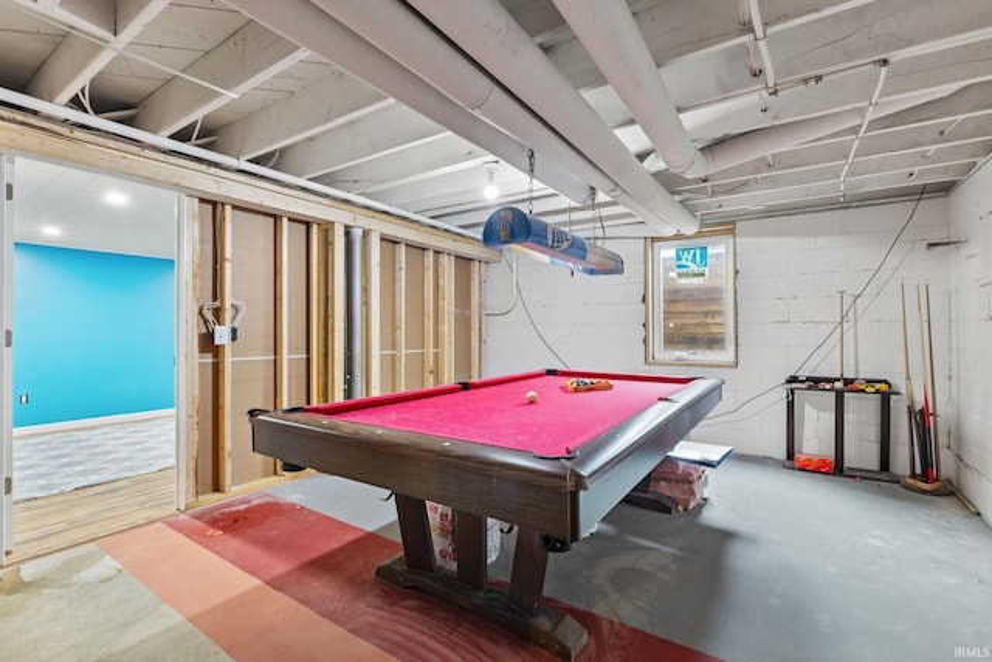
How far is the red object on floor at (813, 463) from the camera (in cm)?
397.6
